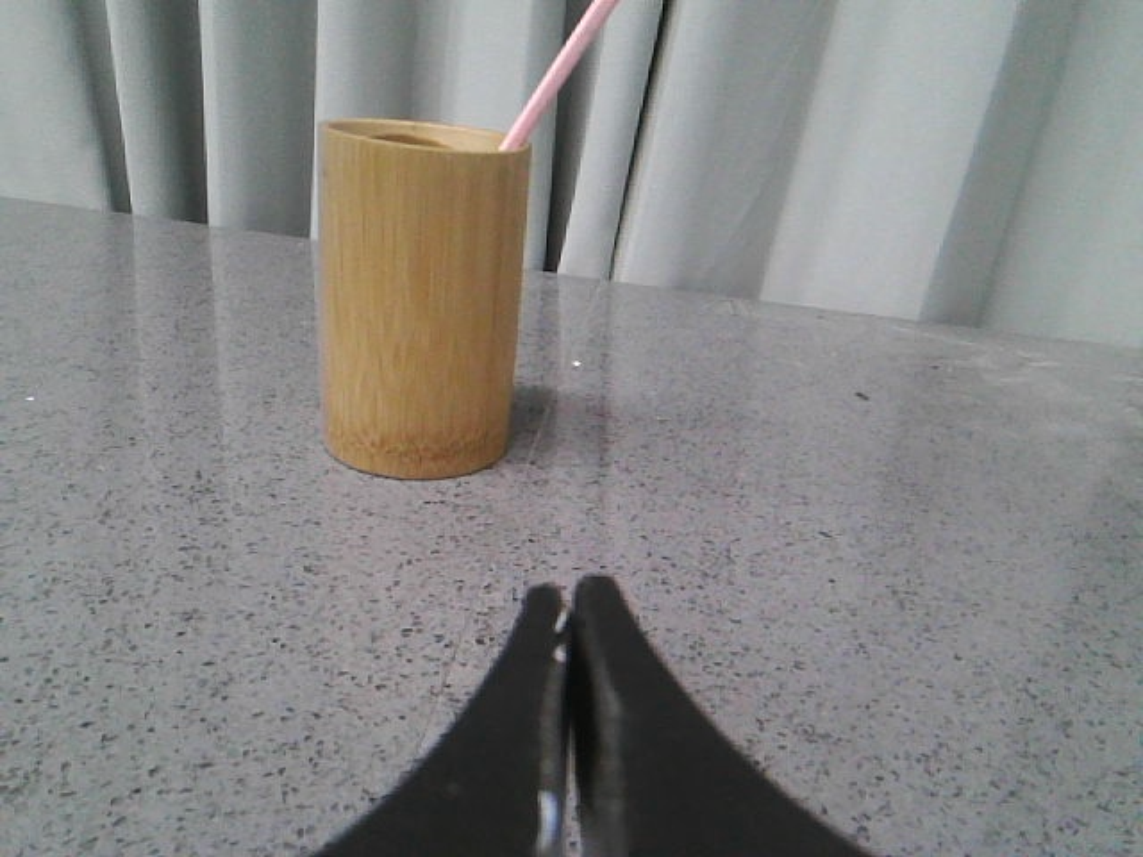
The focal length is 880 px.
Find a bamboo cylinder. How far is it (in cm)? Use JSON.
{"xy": [425, 293], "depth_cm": 31.5}
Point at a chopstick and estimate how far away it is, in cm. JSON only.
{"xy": [556, 75], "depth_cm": 33.3}
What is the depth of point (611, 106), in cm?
63.5
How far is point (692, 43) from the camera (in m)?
0.610
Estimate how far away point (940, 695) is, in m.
0.262
